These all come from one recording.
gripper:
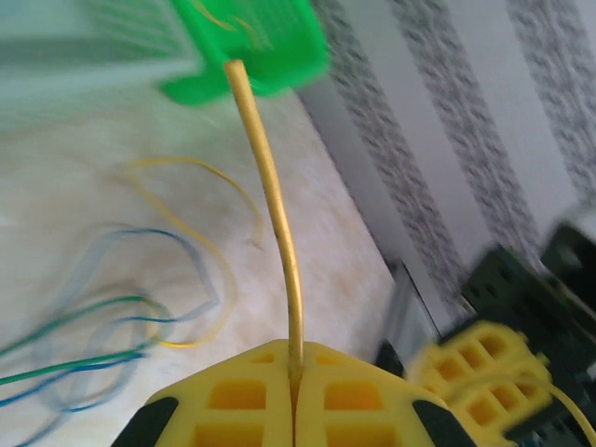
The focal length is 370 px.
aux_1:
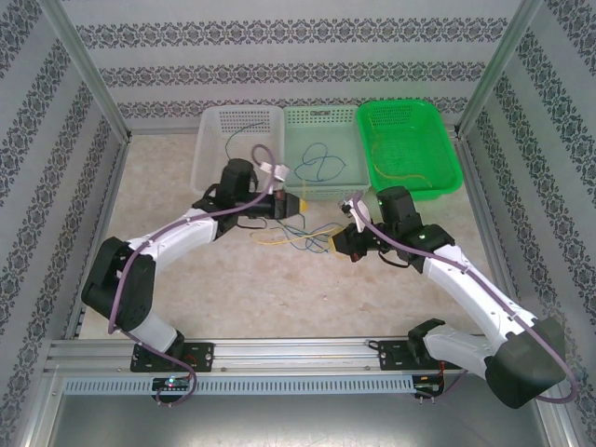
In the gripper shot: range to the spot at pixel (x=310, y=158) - 22.1 inches
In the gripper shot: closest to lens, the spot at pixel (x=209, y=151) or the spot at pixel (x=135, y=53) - the spot at pixel (x=135, y=53)
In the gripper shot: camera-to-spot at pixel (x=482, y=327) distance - 6.8 inches
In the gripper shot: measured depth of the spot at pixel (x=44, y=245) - 9.2 inches
